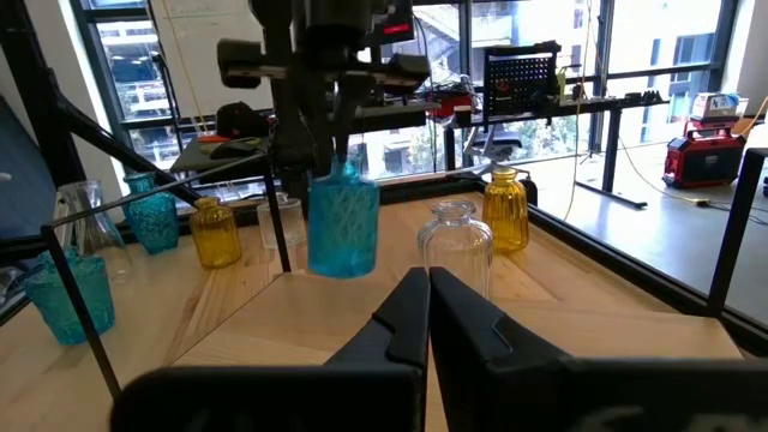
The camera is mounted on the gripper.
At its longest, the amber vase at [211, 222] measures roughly 10.3 cm.
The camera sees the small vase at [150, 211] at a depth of 61.7 cm.
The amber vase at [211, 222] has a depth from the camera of 56.2 cm.
